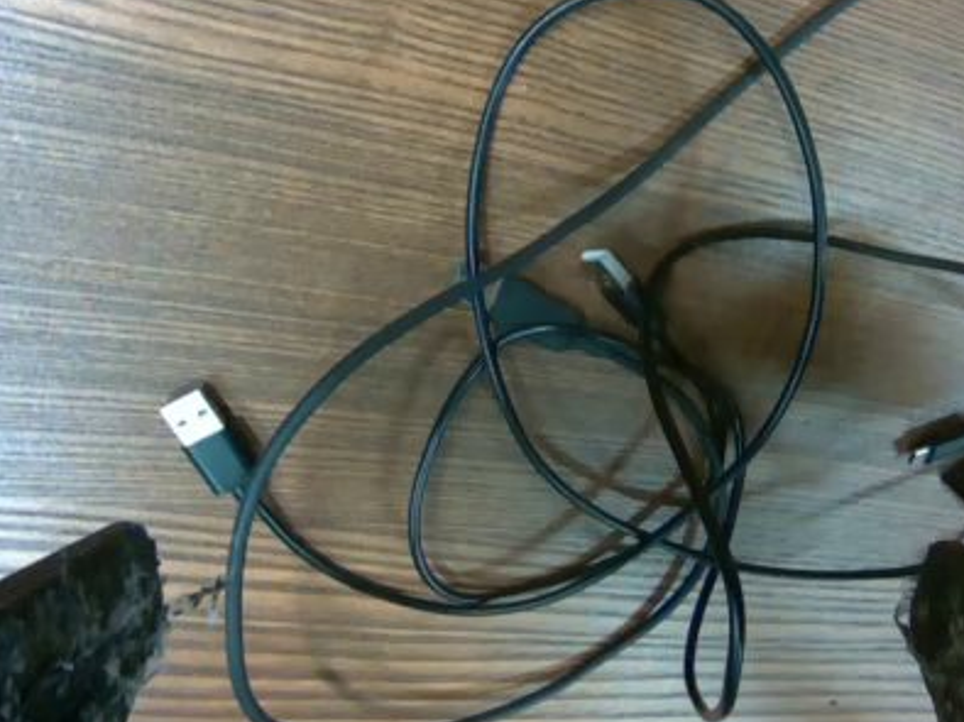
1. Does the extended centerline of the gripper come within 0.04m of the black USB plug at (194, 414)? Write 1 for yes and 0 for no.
0
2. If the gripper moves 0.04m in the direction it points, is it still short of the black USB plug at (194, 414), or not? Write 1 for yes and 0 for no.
1
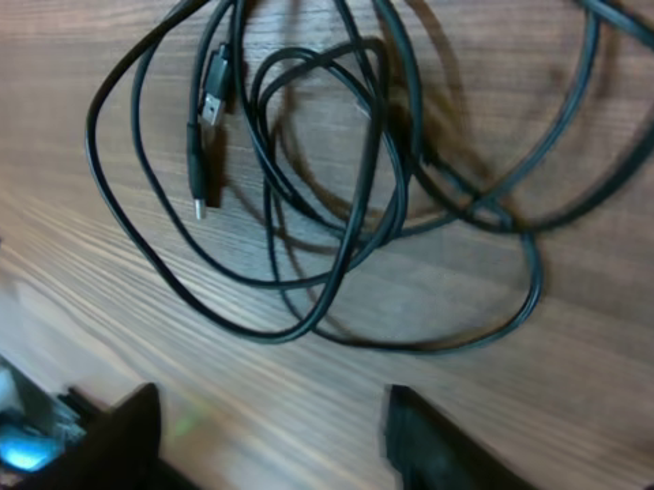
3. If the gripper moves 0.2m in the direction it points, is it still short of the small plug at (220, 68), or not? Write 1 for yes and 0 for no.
0
